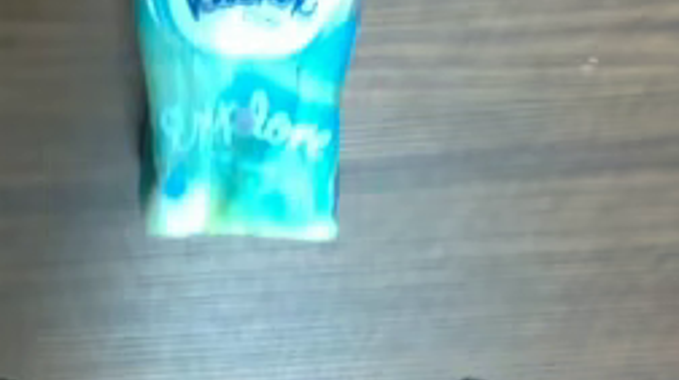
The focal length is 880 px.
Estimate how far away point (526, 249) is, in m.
0.260
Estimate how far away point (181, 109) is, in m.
0.206
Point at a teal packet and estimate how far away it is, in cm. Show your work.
Pixel: (249, 6)
Opposite edges: (149, 86), (340, 90)
Size in the image = √((340 - 149)² + (90 - 86)²) = 191 px
Actual size ≈ 4.4 cm
Distance from the camera = focal length × actual size / size in the image = 880 × 4.4 / 191 = 20.3 cm
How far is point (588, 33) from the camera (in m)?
0.231
